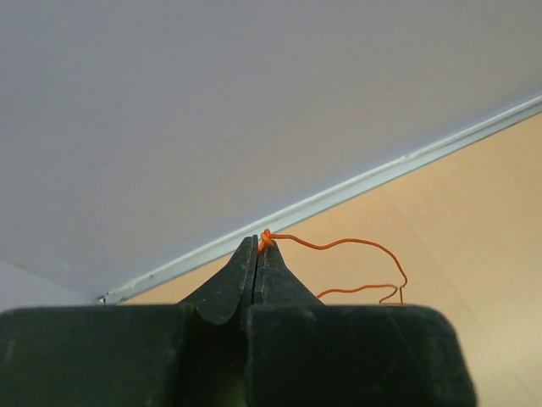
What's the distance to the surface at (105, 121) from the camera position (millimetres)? The depth is 364 mm.
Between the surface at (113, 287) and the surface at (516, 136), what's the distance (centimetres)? Around 75.0 cm, point to point.
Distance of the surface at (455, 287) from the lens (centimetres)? Estimated at 44.4 cm.
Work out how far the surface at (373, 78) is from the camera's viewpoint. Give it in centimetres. The camera is 43.6 cm from the surface at (373, 78).
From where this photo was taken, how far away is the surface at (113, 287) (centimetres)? Roughly 61.1 cm from the viewpoint.
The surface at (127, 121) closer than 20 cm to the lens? no
